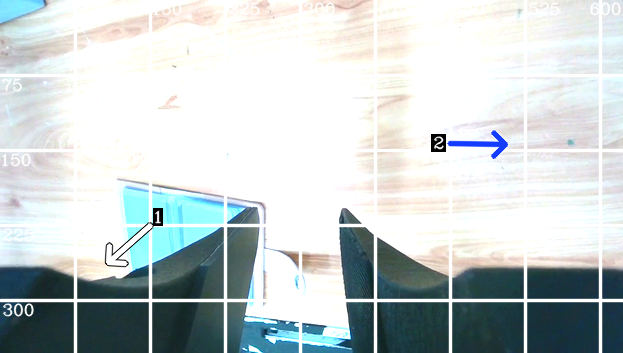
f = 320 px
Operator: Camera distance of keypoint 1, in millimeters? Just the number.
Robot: 342
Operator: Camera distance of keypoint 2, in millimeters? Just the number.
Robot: 198
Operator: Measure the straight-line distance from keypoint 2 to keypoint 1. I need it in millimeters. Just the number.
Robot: 388
